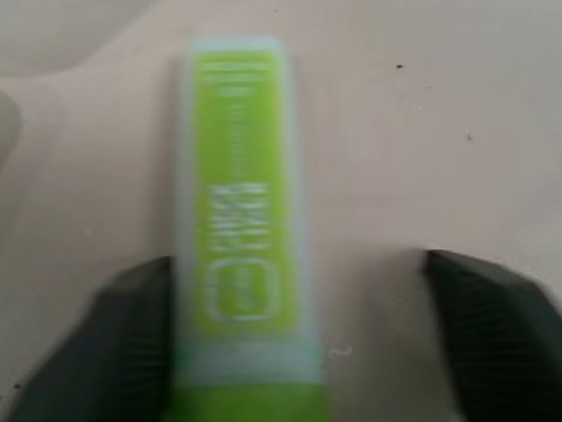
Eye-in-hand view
Give a pixel on a highlighter, and its distance along the optical axis in metres. If something is missing from the image, reply 'N/A'.
[239, 283], 0.086 meters

Calculate the distance from the surface at [249, 42] to the surface at [327, 195].
Approximately 0.040 meters.

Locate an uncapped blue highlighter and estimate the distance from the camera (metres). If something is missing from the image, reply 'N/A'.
N/A

